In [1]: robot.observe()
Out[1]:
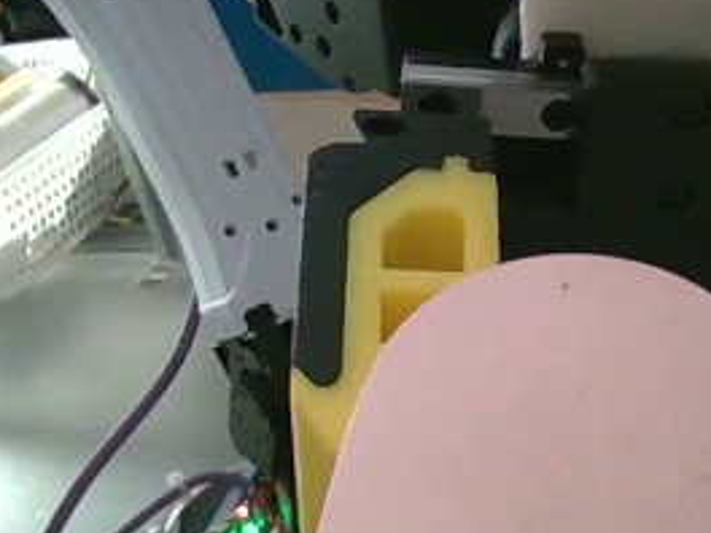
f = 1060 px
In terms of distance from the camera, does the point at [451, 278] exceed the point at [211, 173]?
No
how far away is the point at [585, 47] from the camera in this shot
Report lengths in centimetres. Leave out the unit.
17.7
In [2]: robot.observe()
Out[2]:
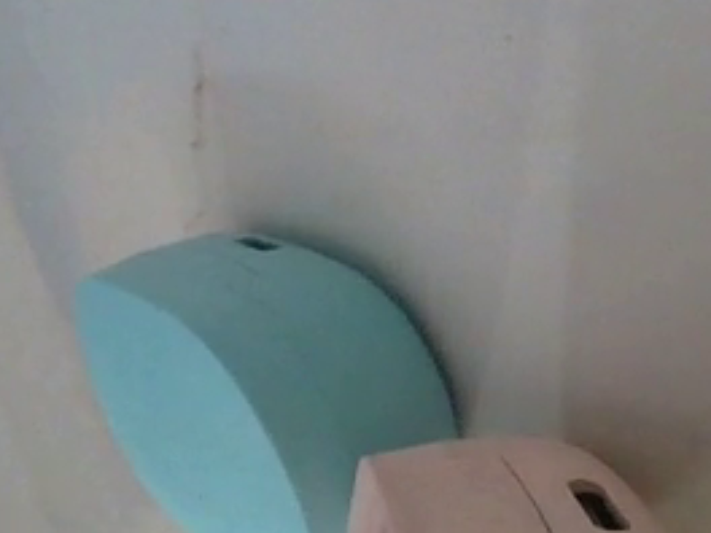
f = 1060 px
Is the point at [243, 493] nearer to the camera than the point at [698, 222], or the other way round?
point at [698, 222]
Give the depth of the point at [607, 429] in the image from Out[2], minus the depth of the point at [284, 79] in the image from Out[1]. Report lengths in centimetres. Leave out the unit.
-68.7
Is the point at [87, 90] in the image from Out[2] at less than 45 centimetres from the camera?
Yes
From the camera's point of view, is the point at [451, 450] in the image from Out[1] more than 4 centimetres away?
Yes
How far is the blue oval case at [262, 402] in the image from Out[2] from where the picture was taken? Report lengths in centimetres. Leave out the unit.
11.0
